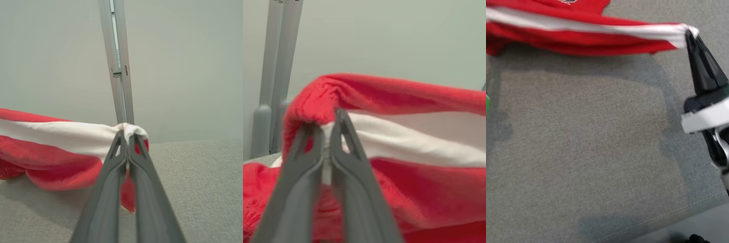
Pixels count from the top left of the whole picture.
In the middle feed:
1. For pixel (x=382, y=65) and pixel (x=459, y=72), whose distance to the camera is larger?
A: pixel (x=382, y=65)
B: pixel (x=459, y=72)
B
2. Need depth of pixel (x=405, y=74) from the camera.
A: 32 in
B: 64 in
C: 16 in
A
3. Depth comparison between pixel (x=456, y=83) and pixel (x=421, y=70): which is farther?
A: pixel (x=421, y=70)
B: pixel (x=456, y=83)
B
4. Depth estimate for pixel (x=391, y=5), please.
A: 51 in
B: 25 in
B
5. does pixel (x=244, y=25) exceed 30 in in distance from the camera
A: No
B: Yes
A
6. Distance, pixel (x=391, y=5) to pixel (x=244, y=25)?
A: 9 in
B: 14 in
B
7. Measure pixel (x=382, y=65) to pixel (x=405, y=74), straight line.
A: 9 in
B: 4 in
B
